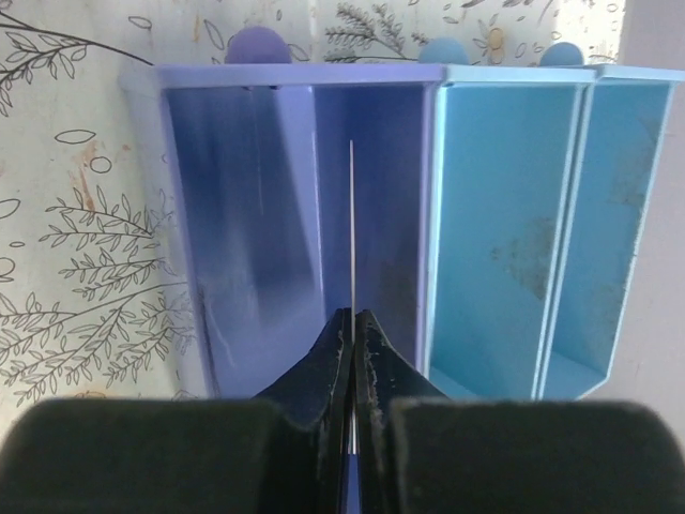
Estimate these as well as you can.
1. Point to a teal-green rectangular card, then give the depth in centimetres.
There isn't a teal-green rectangular card in this view.
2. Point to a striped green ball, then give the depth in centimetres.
I can't tell, because I don't see any striped green ball.
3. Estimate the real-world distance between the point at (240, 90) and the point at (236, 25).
Around 2.5 cm.
